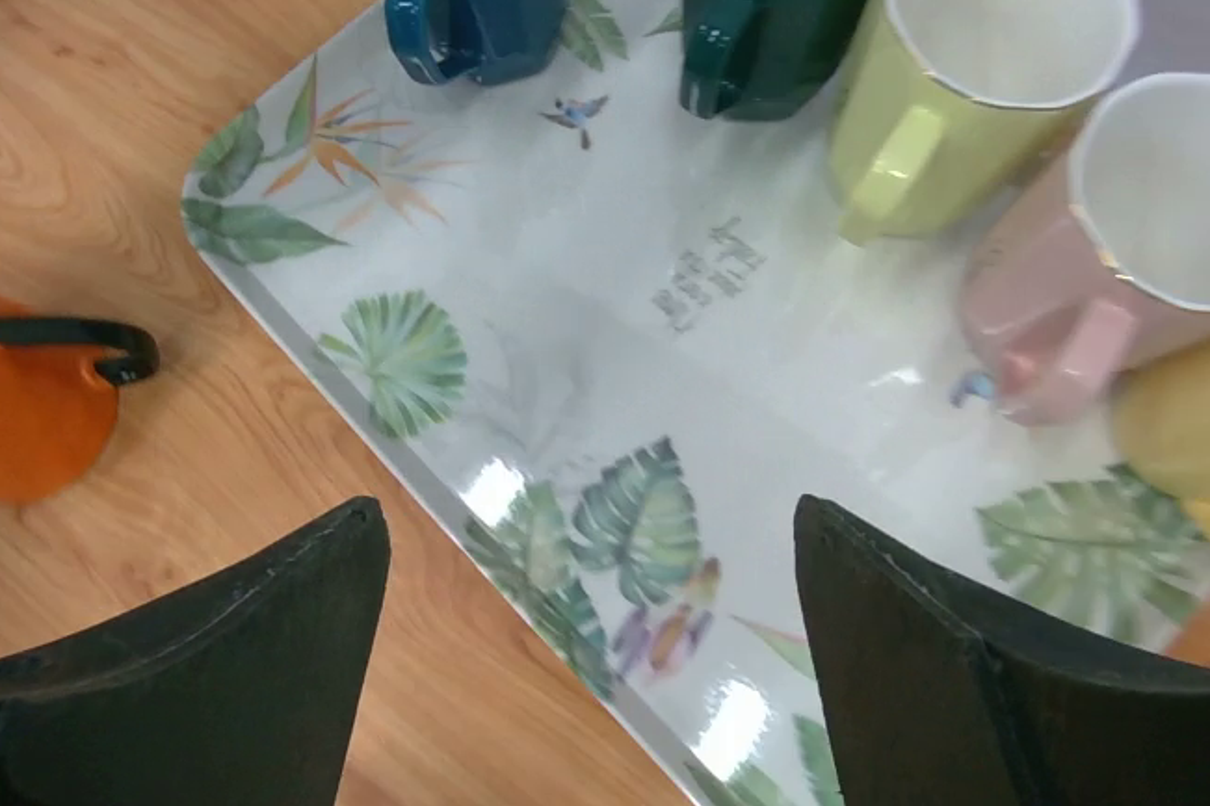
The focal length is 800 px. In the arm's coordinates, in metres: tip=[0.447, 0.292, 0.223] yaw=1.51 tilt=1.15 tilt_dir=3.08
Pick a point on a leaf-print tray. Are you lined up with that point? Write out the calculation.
Leaf-print tray: pixel (538, 260)
Going straight down, the gripper lands at: (586, 586)
Offset right in the image ≈ -0.023 m
Offset up in the image ≈ 0.148 m
Image right, in the arm's axes = (cos(yaw), sin(yaw)) = (cos(1.51), sin(1.51)) = (0.061, 0.998)
Image up, in the arm's axes = (-sin(yaw), cos(yaw)) = (-0.998, 0.061)
Move = offset right × image right + offset up × image up = -0.023 × (0.061, 0.998) + 0.148 × (-0.998, 0.061) = (-0.149, -0.014) m
Target = tip + move = (0.447, 0.292) + (-0.149, -0.014) = (0.298, 0.278) m
Length of the move = √((-0.149)² + (-0.014)²) = 0.150 m
Lined up (within 0.02 m)? 0.150 ≥ 0.02, so no
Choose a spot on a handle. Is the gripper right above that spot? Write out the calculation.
Handle: pixel (17, 331)
Going straight down, the gripper lands at: (586, 586)
Offset right in the image ≈ -0.216 m
Offset up in the image ≈ 0.092 m
Image right, in the arm's axes = (cos(yaw), sin(yaw)) = (cos(1.51), sin(1.51)) = (0.061, 0.998)
Image up, in the arm's axes = (-sin(yaw), cos(yaw)) = (-0.998, 0.061)
Move = offset right × image right + offset up × image up = -0.216 × (0.061, 0.998) + 0.092 × (-0.998, 0.061) = (-0.105, -0.210) m
Target = tip + move = (0.447, 0.292) + (-0.105, -0.210) = (0.342, 0.082) m
Length of the move = √((-0.105)² + (-0.210)²) = 0.235 m
Lined up (within 0.02 m)? 0.235 ≥ 0.02, so no
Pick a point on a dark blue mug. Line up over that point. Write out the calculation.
Dark blue mug: pixel (471, 25)
Going straight down, the gripper lands at: (586, 586)
Offset right in the image ≈ -0.048 m
Offset up in the image ≈ 0.232 m
Image right, in the arm's axes = (cos(yaw), sin(yaw)) = (cos(1.51), sin(1.51)) = (0.061, 0.998)
Image up, in the arm's axes = (-sin(yaw), cos(yaw)) = (-0.998, 0.061)
Move = offset right × image right + offset up × image up = -0.048 × (0.061, 0.998) + 0.232 × (-0.998, 0.061) = (-0.234, -0.034) m
Target = tip + move = (0.447, 0.292) + (-0.234, -0.034) = (0.213, 0.258) m
Length of the move = √((-0.234)² + (-0.034)²) = 0.236 m
Lined up before the move (within 0.02 m)? 0.236 ≥ 0.02, so no
